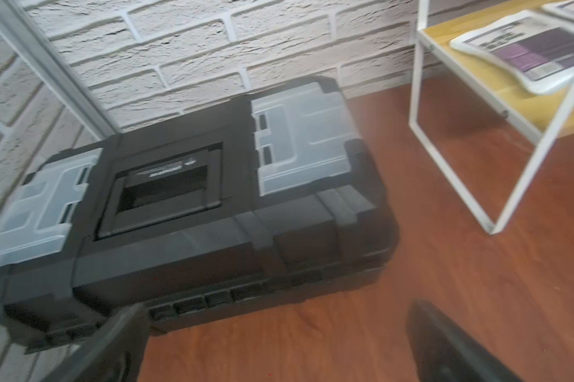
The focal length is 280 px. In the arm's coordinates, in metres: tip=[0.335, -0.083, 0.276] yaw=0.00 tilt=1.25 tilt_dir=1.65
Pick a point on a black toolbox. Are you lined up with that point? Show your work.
Black toolbox: at (223, 212)
Spot straight below the gripper: below the picture
Gap right in the picture ≈ -0.071 m
Gap up in the picture ≈ 0.104 m
Picture right, in the arm's axes = (cos(yaw), sin(yaw)) = (cos(0.00), sin(0.00)) = (1.000, 0.000)
Picture up, in the arm's axes = (-sin(yaw), cos(yaw)) = (0.000, 1.000)
Move = gap right * picture right + gap up * picture up = -0.071 * (1.000, 0.000) + 0.104 * (0.000, 1.000) = (-0.071, 0.104) m
New position = tip + move = (0.335, -0.083) + (-0.071, 0.104) = (0.264, 0.021) m
Length of the move = sqrt((-0.071)^2 + 0.104^2) = 0.126 m
Lined up (within 0.02 m)? 0.126 >= 0.02, so no
